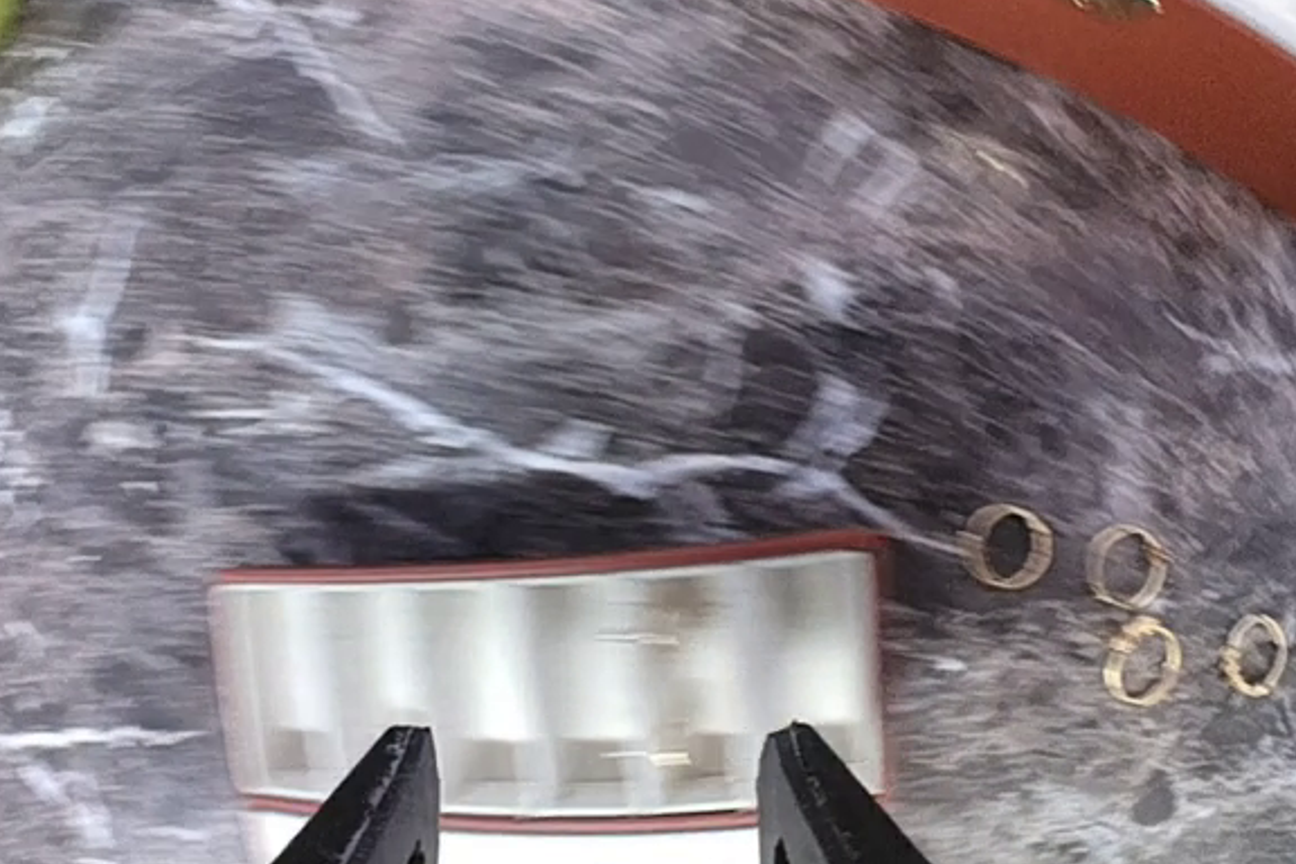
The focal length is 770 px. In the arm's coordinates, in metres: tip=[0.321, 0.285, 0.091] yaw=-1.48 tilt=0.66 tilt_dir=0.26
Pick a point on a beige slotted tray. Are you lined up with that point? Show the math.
Beige slotted tray: pixel (552, 574)
Going straight down, the gripper lands at: (640, 674)
Offset right in the picture ≈ -0.019 m
Offset up in the picture ≈ 0.022 m
Picture right, in the arm's axes = (cos(yaw), sin(yaw)) = (cos(-1.48), sin(-1.48)) = (0.091, -0.996)
Picture up, in the arm's axes = (-sin(yaw), cos(yaw)) = (0.996, 0.091)
Move = offset right × picture right + offset up × picture up = -0.019 × (0.091, -0.996) + 0.022 × (0.996, 0.091) = (0.020, 0.021) m
New position = tip + move = (0.321, 0.285) + (0.020, 0.021) = (0.341, 0.306) m
Distance to move = √(0.020² + 0.021²) = 0.029 m
Lined up (within 0.02 m)? 0.029 ≥ 0.02, so no
